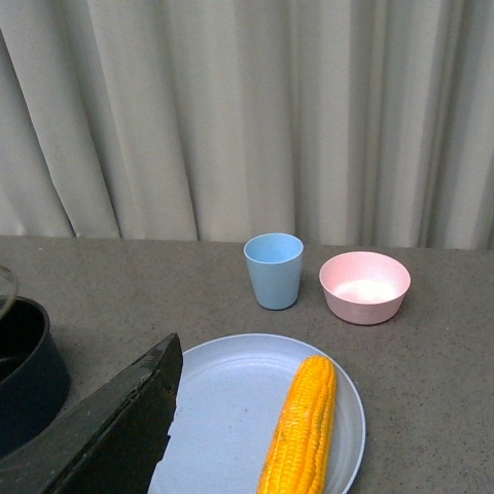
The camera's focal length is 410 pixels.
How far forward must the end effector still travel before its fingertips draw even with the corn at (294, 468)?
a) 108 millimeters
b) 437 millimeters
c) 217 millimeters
a)
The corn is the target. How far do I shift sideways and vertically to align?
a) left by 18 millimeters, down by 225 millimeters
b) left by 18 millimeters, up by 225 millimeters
a)
